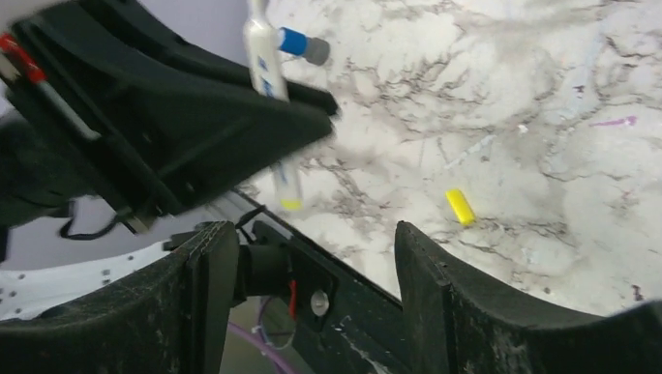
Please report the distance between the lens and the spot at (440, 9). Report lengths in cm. 39.0 centimetres
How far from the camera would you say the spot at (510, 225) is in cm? 31.8 centimetres
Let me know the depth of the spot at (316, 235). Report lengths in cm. 50.5 centimetres
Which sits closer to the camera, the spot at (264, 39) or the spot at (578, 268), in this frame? The spot at (264, 39)
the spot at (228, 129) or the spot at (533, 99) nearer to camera The spot at (228, 129)
